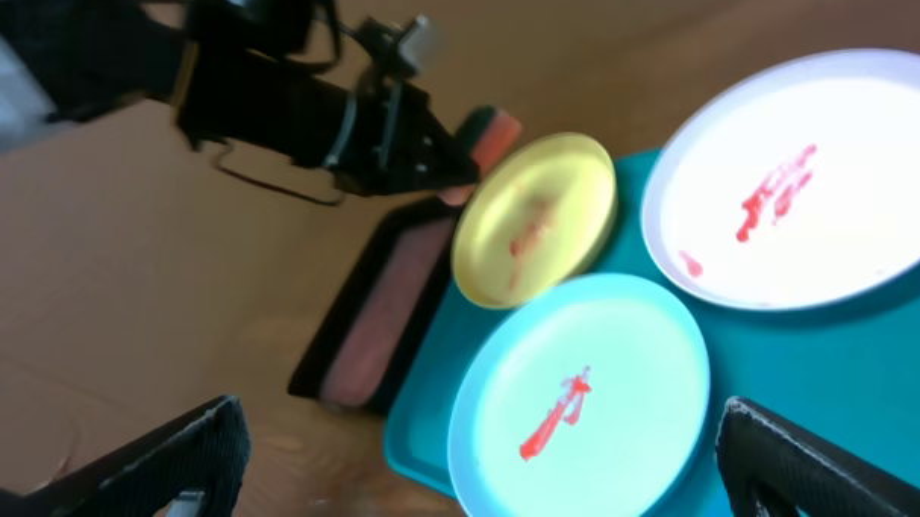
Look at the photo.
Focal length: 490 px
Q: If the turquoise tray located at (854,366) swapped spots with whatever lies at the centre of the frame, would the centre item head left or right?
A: Right
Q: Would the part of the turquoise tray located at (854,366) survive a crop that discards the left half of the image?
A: Yes
